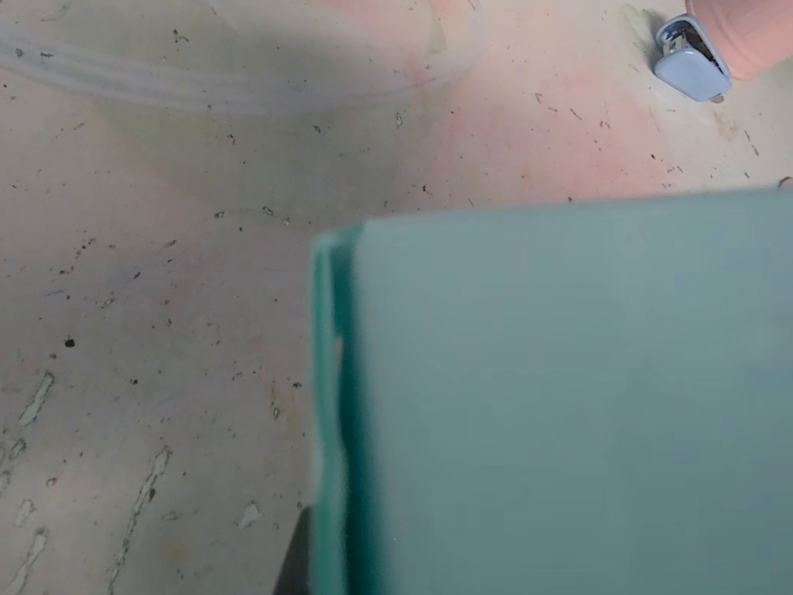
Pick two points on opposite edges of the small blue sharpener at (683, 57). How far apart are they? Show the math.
Real size ≈ 6.3 cm
Edge pixels: (663, 25), (710, 100)
Size in the image = √((710 - 663)² + (100 - 25)²) = 89 px
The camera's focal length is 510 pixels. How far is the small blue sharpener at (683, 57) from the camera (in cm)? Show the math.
Depth = focal length · real size / size in the image = 510 · 6.3 / 89 = 36.1 cm
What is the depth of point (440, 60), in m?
0.29
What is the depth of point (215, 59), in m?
0.23
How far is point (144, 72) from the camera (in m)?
0.22
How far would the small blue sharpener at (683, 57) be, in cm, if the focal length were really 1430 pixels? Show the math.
Depth = focal length · real size / size in the image = 1430 · 6.3 / 89 = 101.2 cm
